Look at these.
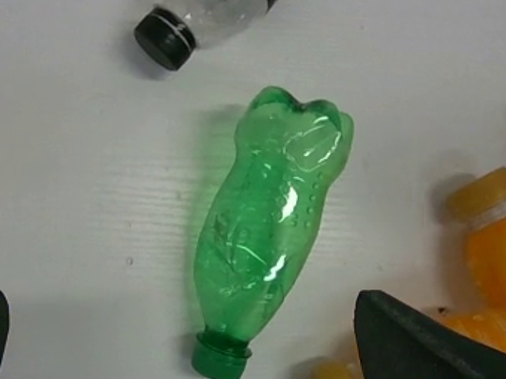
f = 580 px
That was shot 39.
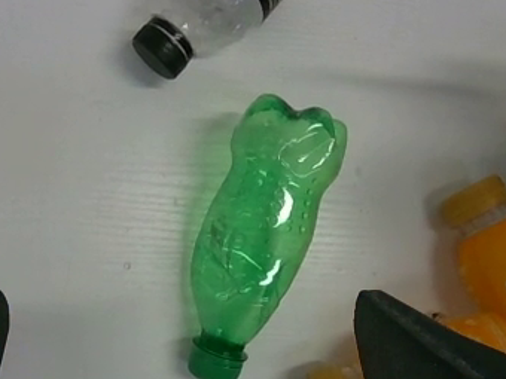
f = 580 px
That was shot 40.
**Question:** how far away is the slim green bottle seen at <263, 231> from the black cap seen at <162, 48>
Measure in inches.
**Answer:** 4.3 inches

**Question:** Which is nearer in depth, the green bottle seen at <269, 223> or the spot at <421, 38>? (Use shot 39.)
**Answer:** the green bottle seen at <269, 223>

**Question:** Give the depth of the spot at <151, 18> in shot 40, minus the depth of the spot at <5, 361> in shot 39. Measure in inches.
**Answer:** 2.1 inches

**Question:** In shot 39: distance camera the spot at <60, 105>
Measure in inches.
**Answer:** 12.4 inches

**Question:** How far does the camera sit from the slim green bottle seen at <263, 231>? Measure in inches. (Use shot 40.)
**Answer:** 11.6 inches

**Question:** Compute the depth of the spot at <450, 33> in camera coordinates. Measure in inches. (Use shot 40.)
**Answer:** 16.2 inches

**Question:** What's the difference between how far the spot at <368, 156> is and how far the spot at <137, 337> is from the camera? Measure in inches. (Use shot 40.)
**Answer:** 2.4 inches

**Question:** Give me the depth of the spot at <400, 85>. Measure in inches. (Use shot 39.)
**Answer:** 15.1 inches

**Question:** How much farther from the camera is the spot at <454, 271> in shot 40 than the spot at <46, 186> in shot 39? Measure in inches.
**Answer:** 3.3 inches

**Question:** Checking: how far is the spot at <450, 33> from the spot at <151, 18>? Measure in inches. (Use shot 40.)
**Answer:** 8.0 inches

